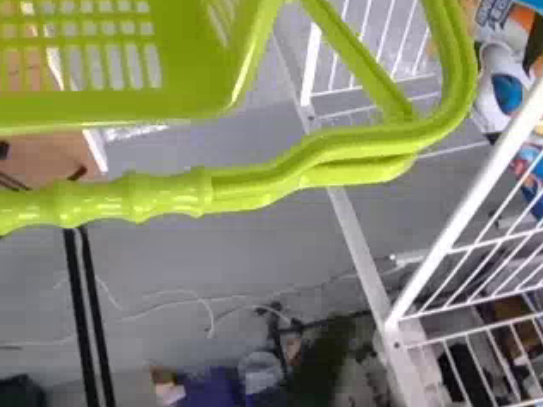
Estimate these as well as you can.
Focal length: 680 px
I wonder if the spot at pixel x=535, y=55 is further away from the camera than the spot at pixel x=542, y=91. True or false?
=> true
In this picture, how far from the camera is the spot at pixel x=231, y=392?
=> approx. 396.8 centimetres
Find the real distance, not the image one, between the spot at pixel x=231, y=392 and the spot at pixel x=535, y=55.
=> approx. 363.3 centimetres
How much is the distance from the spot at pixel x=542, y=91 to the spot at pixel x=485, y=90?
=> approx. 33.6 centimetres
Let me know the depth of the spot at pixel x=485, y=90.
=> approx. 67.0 centimetres
